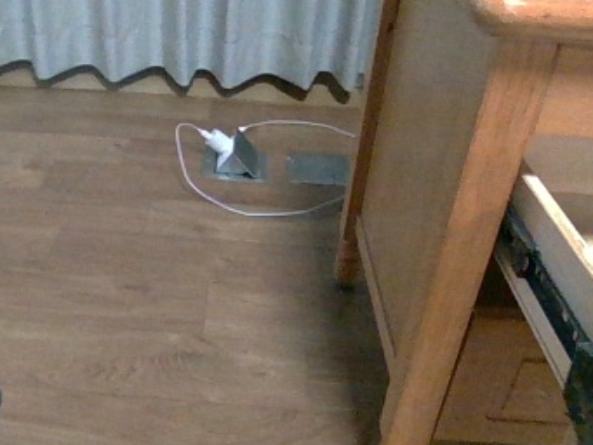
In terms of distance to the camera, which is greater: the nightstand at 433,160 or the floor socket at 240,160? The floor socket, I'd say.
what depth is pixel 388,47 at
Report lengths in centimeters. The depth is 78.2 centimeters.
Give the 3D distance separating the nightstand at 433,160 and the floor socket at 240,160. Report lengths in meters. 0.736 meters or so.
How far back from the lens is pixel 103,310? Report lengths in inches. Around 36.1 inches.
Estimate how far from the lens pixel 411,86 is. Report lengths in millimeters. Maybe 663 millimeters.
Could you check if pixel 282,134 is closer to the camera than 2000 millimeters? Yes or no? Yes.
